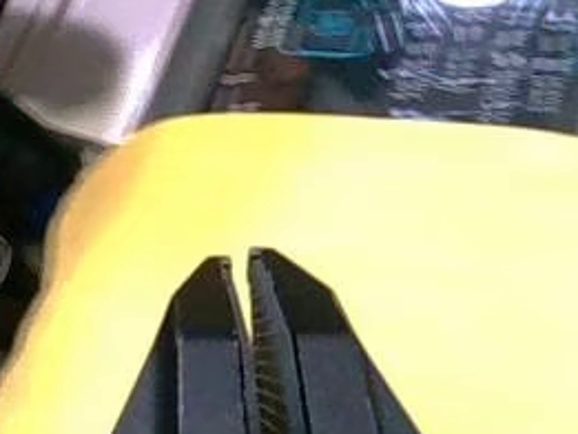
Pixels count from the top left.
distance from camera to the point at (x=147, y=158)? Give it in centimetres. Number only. 18.6
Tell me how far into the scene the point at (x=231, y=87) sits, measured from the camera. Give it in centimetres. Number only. 19.2
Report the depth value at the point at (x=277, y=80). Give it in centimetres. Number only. 18.9
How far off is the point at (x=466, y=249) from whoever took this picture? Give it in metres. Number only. 0.155
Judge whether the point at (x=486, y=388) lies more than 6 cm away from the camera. Yes.
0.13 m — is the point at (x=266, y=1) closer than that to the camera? No.
